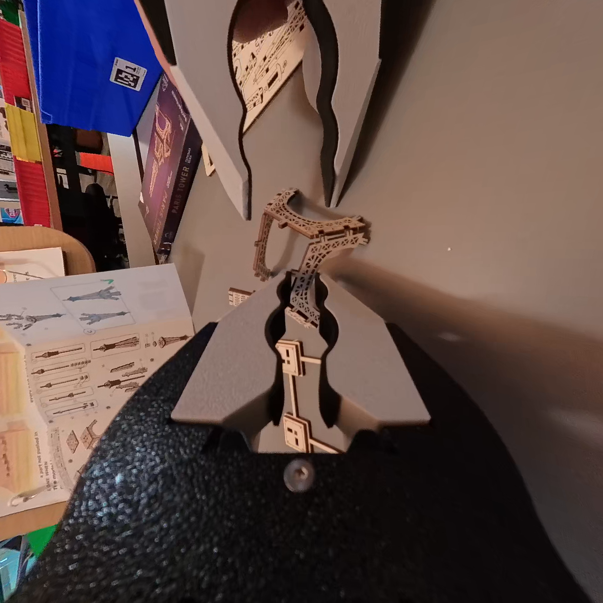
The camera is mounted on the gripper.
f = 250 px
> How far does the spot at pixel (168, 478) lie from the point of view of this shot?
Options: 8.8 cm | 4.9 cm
4.9 cm
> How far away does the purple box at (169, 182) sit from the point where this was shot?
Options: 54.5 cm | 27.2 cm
27.2 cm
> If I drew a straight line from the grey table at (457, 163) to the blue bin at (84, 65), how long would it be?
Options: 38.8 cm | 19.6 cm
38.8 cm
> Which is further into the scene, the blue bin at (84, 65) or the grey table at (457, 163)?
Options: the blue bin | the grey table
the blue bin
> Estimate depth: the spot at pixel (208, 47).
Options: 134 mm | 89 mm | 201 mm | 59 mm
89 mm
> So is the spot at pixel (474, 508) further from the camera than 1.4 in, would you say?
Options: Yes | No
Yes
